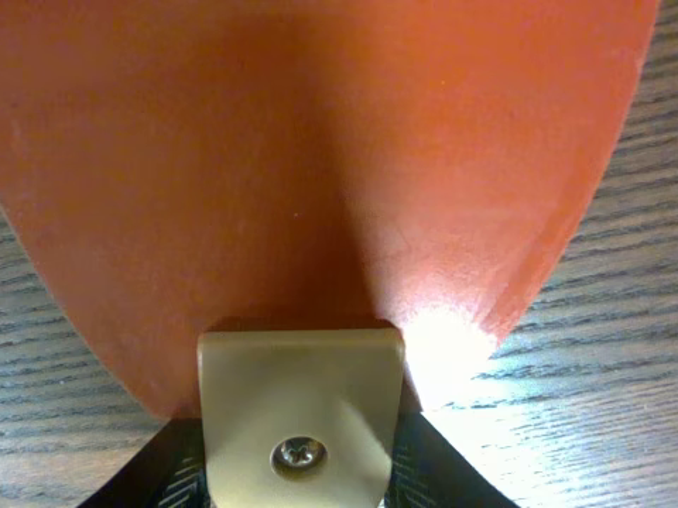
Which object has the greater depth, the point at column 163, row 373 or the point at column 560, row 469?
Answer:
The point at column 560, row 469.
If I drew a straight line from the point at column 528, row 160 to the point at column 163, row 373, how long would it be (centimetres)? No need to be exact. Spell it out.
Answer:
Eight centimetres.
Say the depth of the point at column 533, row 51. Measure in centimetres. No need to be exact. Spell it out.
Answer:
Eight centimetres.
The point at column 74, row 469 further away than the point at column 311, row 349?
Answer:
Yep.
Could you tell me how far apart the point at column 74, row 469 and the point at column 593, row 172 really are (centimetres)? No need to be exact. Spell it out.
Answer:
Twelve centimetres.
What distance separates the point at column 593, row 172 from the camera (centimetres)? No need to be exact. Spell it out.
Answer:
Nine centimetres.
